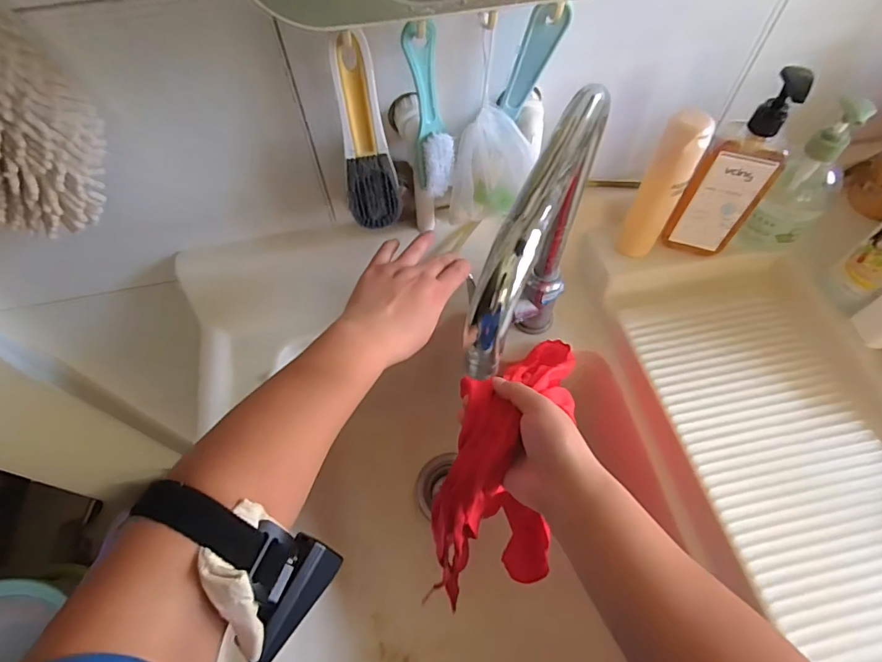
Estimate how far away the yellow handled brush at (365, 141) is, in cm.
41.2
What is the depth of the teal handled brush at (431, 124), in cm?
40.4
